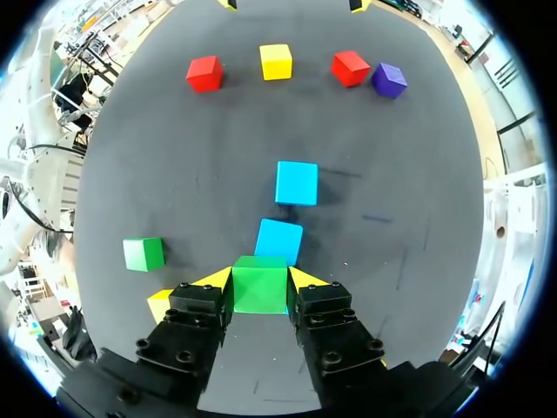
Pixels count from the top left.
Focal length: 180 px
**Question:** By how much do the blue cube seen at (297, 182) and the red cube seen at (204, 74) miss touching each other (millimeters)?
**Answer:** Approximately 118 millimeters

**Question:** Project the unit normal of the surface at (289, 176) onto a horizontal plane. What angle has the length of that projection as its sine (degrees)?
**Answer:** Approximately 0 deg

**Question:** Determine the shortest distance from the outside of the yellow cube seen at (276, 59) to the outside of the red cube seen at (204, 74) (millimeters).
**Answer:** Approximately 45 millimeters

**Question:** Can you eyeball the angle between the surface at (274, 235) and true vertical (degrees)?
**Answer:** Approximately 89 deg

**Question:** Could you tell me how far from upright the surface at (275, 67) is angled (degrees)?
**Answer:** Approximately 5 deg

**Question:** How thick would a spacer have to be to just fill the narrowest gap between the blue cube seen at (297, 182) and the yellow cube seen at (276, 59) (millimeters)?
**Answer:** Approximately 104 millimeters

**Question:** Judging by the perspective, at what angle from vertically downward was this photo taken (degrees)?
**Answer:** Approximately 2 deg

